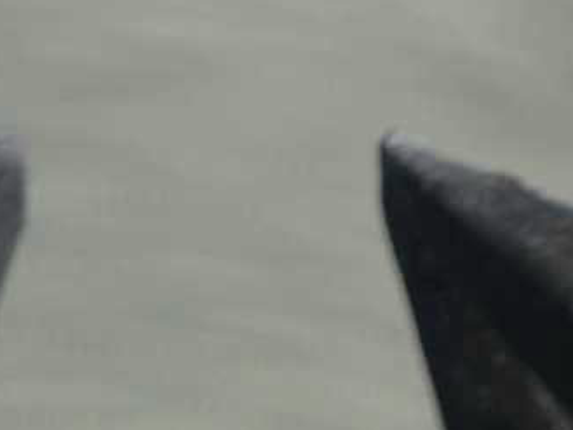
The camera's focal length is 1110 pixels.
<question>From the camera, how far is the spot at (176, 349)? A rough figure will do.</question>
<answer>That's 34 cm.</answer>
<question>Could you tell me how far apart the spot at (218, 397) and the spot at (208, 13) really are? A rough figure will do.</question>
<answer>Around 14 cm.</answer>
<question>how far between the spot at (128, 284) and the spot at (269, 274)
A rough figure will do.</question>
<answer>I get 4 cm.</answer>
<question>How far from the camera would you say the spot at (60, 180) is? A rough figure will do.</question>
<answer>Estimated at 36 cm.</answer>
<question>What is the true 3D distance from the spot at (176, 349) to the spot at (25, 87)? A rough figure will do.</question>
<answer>It comes to 10 cm.</answer>
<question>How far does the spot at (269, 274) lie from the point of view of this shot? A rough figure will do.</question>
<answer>About 36 cm.</answer>
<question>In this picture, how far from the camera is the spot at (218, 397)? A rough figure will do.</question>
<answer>I'd estimate 34 cm.</answer>
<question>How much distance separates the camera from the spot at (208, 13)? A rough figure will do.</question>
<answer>I'd say 39 cm.</answer>
